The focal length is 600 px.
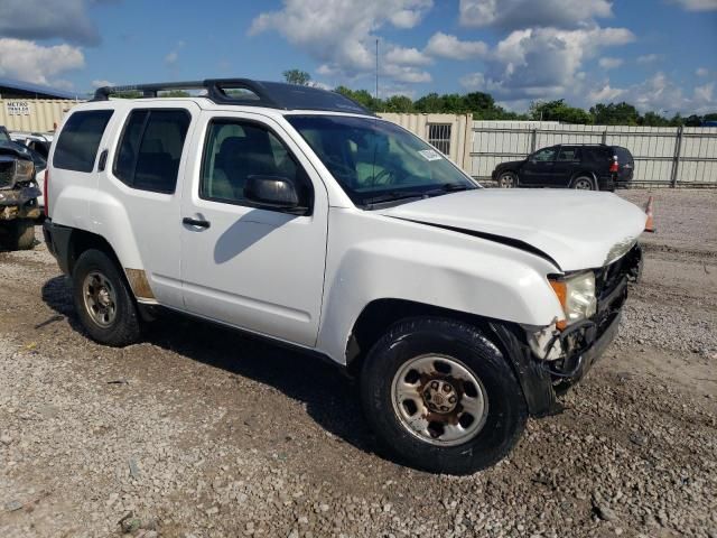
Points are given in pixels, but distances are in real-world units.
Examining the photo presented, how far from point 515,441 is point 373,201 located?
1489mm

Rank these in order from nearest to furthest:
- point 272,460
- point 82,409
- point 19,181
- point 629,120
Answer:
point 272,460
point 82,409
point 19,181
point 629,120

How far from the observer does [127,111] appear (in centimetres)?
464

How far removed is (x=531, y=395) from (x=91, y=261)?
363 cm

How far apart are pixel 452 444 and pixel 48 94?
156 ft

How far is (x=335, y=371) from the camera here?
15.0ft

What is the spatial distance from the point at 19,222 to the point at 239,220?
22.2 ft

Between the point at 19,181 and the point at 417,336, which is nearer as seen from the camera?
the point at 417,336

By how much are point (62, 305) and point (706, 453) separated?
5781 mm

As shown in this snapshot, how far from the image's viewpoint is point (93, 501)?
9.70 ft

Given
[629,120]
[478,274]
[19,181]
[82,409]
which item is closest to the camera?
[478,274]

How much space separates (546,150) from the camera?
1995 centimetres

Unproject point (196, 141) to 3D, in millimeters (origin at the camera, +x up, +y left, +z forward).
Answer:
(854, 1088, 4023)

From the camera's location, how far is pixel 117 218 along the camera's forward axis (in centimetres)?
445

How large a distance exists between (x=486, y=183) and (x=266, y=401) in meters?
21.1

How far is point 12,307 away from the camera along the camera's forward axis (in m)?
6.13

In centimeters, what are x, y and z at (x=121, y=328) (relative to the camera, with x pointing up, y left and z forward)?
(-48, 190, 480)

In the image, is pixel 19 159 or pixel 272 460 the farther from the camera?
pixel 19 159

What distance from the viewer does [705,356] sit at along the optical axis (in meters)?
4.68

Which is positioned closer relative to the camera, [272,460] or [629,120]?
[272,460]

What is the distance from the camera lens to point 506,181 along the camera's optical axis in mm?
20828

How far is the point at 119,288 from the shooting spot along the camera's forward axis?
4711mm

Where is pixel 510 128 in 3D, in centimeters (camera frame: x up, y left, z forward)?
(572, -618, 2438)
